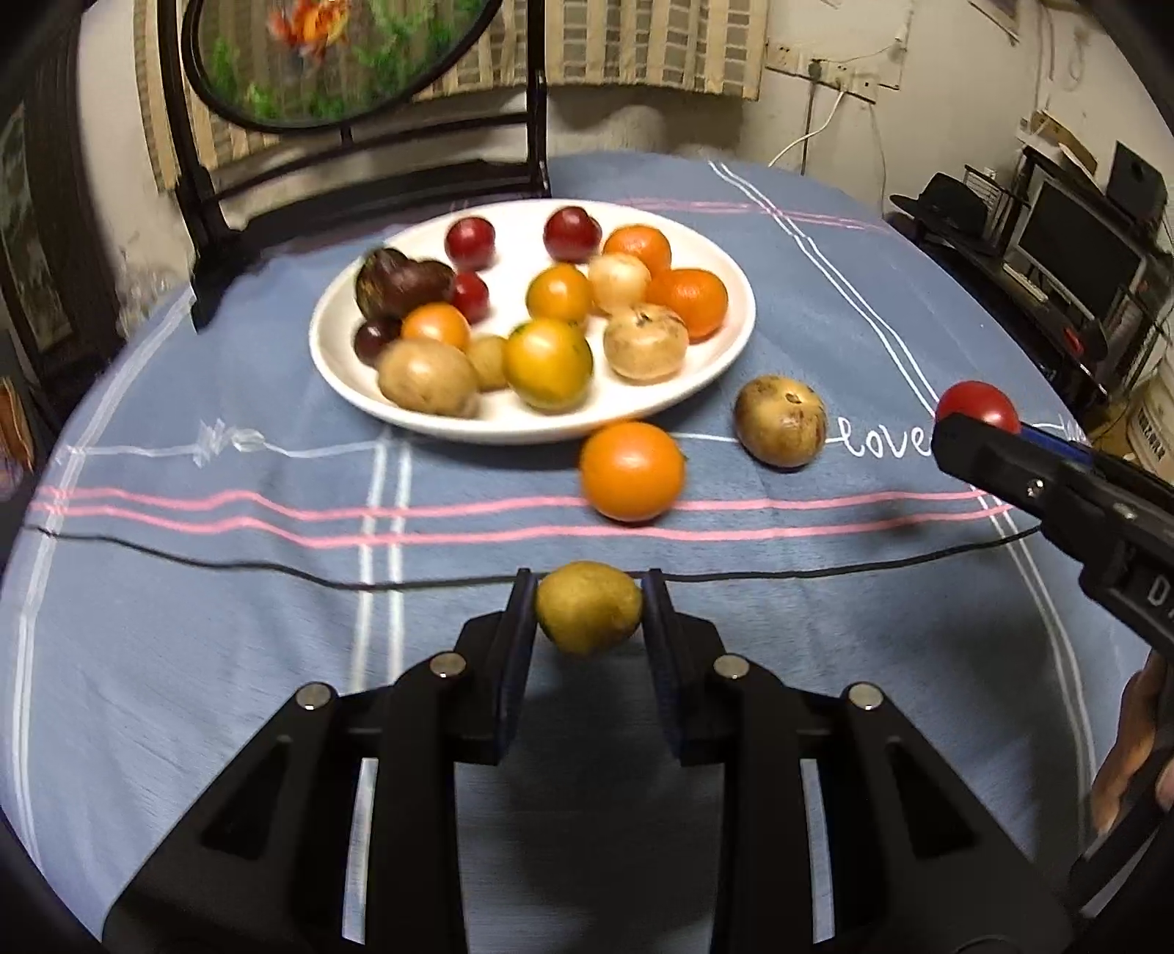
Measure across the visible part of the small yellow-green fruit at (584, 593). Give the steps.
Actual span ~ 2.4 cm
Opposite edges: (571, 562), (607, 648)
Apparent span = sqrt((607 - 571)**2 + (648 - 562)**2) = 93 px
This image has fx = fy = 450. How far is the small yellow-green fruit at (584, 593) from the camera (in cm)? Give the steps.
Distance from the camera = focal length * actual span / apparent span = 450 * 2.4 / 93 = 11.6 cm
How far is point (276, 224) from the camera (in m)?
0.313
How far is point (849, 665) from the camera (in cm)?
13.7
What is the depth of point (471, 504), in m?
0.180
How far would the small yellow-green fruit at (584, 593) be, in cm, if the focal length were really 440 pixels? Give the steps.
Distance from the camera = focal length * actual span / apparent span = 440 * 2.4 / 93 = 11.4 cm
